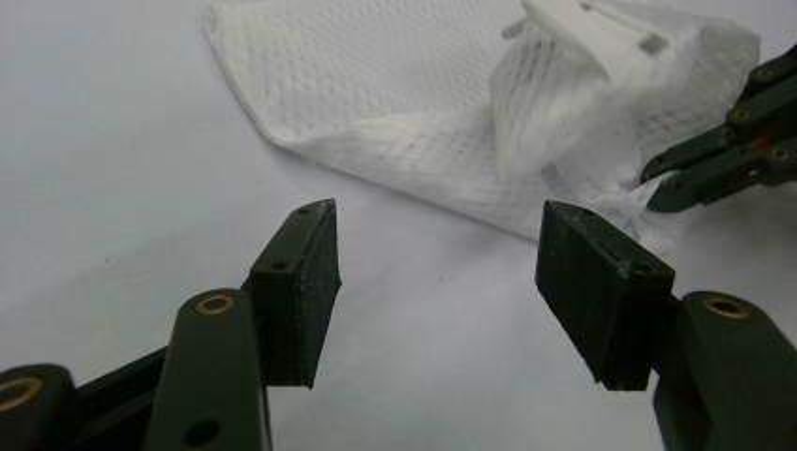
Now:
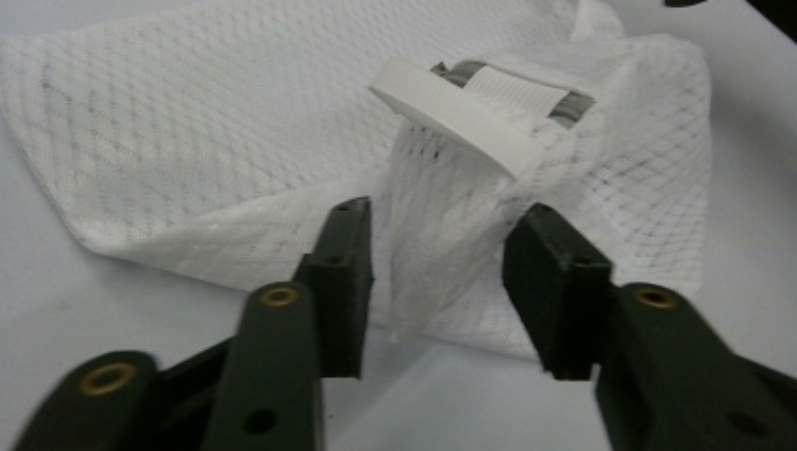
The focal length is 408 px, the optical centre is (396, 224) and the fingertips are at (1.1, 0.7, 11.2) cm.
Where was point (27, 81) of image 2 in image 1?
[237, 33]
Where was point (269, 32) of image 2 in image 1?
[385, 11]
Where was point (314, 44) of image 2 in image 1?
[417, 22]
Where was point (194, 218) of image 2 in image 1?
[340, 133]
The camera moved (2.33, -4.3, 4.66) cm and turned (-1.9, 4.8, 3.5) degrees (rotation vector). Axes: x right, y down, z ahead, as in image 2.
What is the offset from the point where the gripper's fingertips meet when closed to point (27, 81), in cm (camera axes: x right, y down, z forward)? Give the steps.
Same point in image 1: (237, 33)
Lens distortion: small
With the camera's turn undone = (237, 33) rotated by (1.9, -4.8, -3.5) degrees = (181, 20)
Disparity in x = 181 - 27 = 154 px
Pixels from centre = 181 - 396 = -215 px
Depth = (focal length * move right - pixels from centre * move ahead) / disparity = (408 * 2.33 - (-215) * 4.66) / 154 = (950.64 - (-1001.9)) / 154 = 1952.54 / 154 = 12.7 cm
Right of the camera = (x - centre x) * depth / focal length = (27 - 396) * 12.7 / 408 = -11.5 cm
Down from the camera = (y - centre y) * depth / focal length = (81 - 224) * 12.7 / 408 = -4.5 cm
Offset = (right, down, depth) - fingertips = (-11.5, -4.5, 12.7) - (1.1, 0.7, 11.2) = (-12.6, -5.2, 1.5) cm
Would closing now pinch that exact spot? no
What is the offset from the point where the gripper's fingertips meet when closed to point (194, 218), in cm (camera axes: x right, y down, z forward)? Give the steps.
Same point in image 1: (340, 133)
Lens distortion: small
With the camera's turn undone = (340, 133) rotated by (1.9, -4.8, -3.5) degrees = (298, 122)
Disparity in x = 298 - 194 = 104 px
Pixels from centre = 298 - 396 = -98 px
Depth = (focal length * move right - pixels from centre * move ahead) / disparity = (408 * 2.33 - (-98) * 4.66) / 104 = (950.64 - (-456.68)) / 104 = 1407.32 / 104 = 13.5 cm
Right of the camera = (x - centre x) * depth / focal length = (194 - 396) * 13.5 / 408 = -6.7 cm
Down from the camera = (y - centre y) * depth / focal length = (218 - 224) * 13.5 / 408 = -0.2 cm
Offset = (right, down, depth) - fingertips = (-6.7, -0.2, 13.5) - (1.1, 0.7, 11.2) = (-7.8, -0.9, 2.3) cm
Would closing now pinch that exact spot? no
